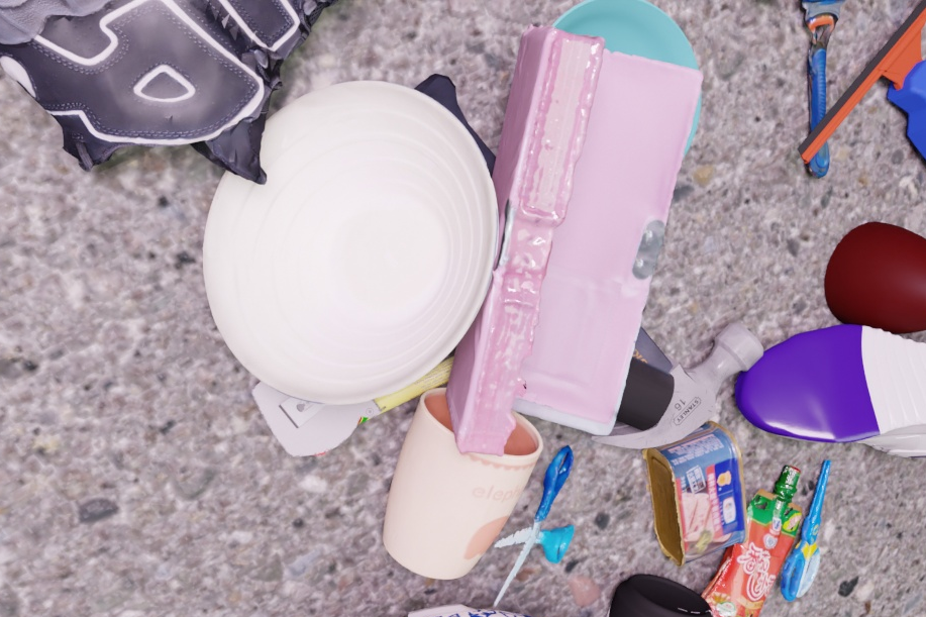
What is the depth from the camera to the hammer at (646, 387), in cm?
61.9
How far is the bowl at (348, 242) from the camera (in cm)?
51.9
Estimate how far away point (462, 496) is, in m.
0.57
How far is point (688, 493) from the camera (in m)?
0.68
